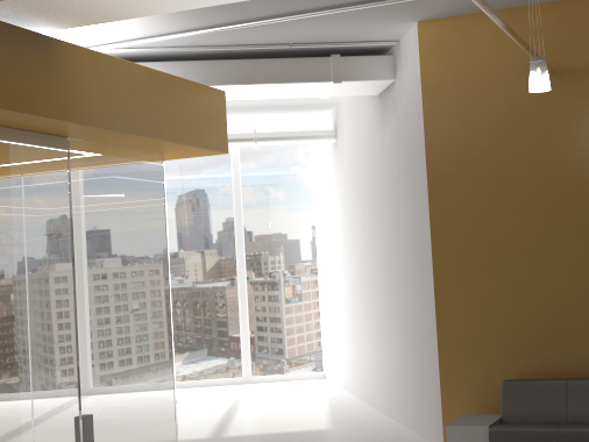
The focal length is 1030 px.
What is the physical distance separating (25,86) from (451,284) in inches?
191

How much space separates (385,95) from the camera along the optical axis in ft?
41.3

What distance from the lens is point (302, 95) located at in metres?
12.8

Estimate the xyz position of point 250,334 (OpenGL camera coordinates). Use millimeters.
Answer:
(-785, -2040, -18560)

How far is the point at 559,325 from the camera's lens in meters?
10.3

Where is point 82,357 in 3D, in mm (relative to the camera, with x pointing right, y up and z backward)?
(-1947, -1253, -9463)

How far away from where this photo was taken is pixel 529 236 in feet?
34.1

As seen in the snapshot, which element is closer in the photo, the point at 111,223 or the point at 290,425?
the point at 111,223

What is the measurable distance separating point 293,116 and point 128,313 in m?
7.44

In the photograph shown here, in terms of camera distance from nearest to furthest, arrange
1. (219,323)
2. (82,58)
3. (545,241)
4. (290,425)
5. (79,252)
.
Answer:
1. (82,58)
2. (79,252)
3. (545,241)
4. (290,425)
5. (219,323)

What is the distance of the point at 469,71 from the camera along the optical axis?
1068cm

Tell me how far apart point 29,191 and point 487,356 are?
15.8ft

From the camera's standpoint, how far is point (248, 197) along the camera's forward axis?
736 inches

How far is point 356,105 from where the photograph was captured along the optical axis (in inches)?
569

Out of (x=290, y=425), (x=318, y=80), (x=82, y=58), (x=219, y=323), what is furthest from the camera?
(x=219, y=323)

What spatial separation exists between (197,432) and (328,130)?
18.1ft

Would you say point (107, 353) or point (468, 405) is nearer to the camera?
point (107, 353)

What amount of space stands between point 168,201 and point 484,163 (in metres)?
8.98

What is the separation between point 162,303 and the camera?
35.6 feet

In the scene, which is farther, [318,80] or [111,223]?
[318,80]

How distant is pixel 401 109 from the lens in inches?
466

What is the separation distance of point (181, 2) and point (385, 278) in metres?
6.08

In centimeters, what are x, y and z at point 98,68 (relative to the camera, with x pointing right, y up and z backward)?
(-174, 136, -916)
